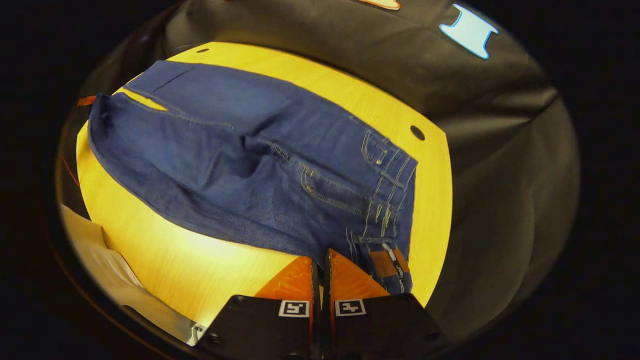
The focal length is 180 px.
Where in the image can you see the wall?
(489,115)

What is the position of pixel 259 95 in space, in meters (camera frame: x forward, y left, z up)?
(0.293, 0.118, 0.188)

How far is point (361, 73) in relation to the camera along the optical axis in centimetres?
44.5

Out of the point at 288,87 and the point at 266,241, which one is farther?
the point at 288,87

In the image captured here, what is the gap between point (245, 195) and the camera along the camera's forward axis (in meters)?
0.215

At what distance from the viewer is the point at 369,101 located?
0.399 metres

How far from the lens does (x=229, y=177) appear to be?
21.7 cm

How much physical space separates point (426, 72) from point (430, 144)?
0.801ft

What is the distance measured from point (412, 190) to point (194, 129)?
1.283ft

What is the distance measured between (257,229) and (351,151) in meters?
0.197

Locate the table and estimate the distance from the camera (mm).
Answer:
(353,99), 381 mm

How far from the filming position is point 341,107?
33.5cm

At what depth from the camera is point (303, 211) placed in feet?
0.731

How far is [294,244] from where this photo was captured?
20.0cm

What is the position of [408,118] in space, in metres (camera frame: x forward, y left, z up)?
(0.423, -0.250, 0.196)

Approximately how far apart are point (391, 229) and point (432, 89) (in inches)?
18.88

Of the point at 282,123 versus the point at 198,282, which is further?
the point at 282,123

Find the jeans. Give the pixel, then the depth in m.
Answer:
[233,142], 0.234 m

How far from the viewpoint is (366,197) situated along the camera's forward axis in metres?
0.245

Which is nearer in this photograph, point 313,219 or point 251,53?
point 313,219
